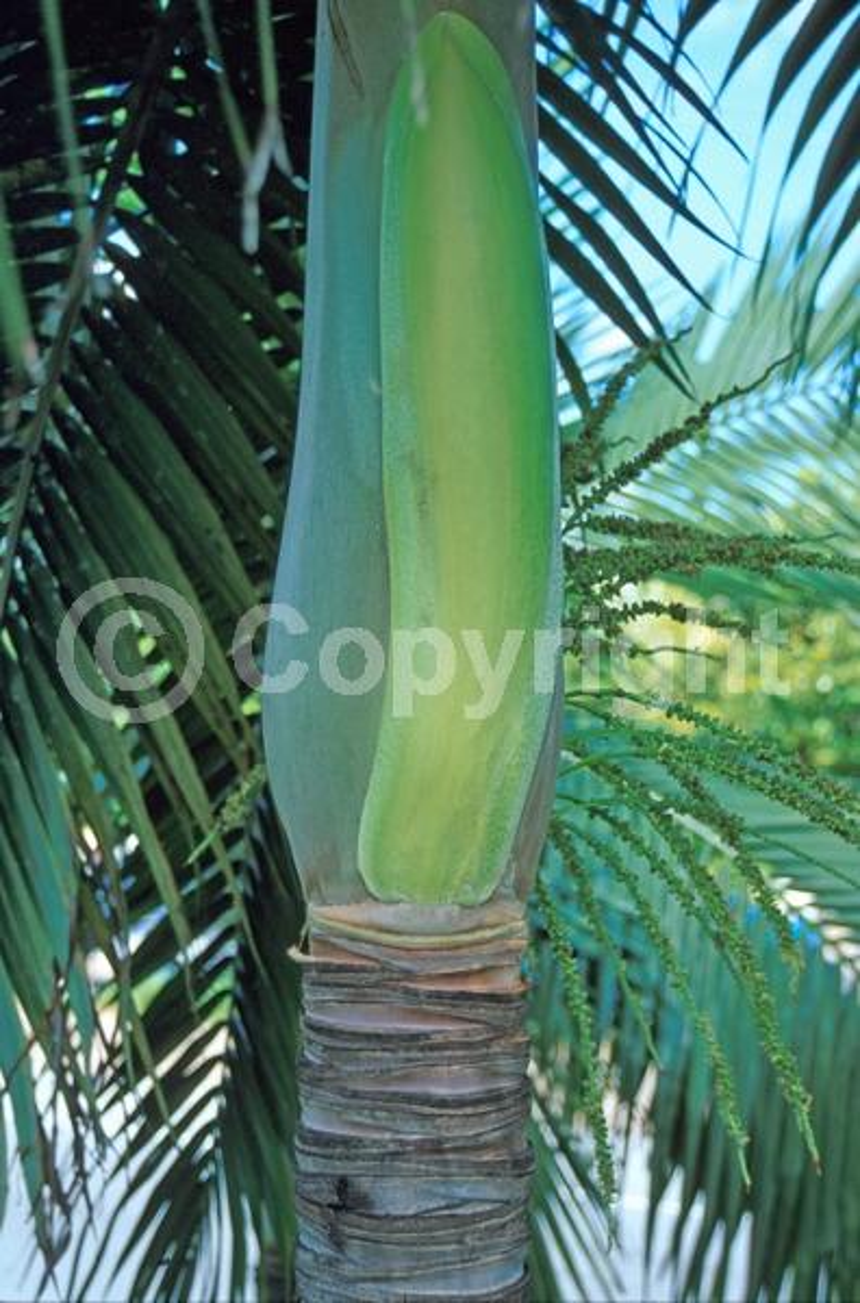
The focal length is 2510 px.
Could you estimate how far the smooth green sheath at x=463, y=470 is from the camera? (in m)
1.32 meters
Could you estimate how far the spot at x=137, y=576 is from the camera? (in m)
1.82 meters
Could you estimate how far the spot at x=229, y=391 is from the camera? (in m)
1.96 meters
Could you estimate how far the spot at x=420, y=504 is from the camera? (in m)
1.33 meters
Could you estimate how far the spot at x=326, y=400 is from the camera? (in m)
1.40 meters
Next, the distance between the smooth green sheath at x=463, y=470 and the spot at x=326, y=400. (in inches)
5 inches
